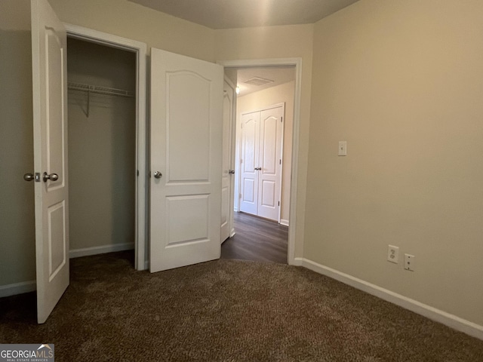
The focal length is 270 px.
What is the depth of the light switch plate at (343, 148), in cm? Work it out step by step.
Edges: (342, 140), (342, 156)
Real size ~ 13.2 cm
Size in the image = 156 - 140 = 16 px
Distance = focal length * real size / size in the image = 270 * 13.2 / 16 = 222.8 cm
